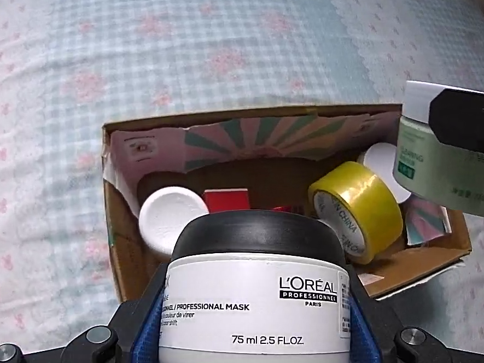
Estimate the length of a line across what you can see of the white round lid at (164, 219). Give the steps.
Physical span ≈ 4.7 cm
Edge pixels: (145, 243), (190, 190)
Span in the image = √((190 - 145)² + (243 - 190)²) = 70 px
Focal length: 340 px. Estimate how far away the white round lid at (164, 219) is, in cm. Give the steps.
Depth = focal length · physical span / span in the image = 340 · 4.7 / 70 = 22.8 cm
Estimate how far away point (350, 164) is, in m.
0.312
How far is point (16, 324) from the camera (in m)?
0.251
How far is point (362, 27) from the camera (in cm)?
47.4
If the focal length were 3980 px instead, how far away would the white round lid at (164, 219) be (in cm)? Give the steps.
Depth = focal length · physical span / span in the image = 3980 · 4.7 / 70 = 267.2 cm
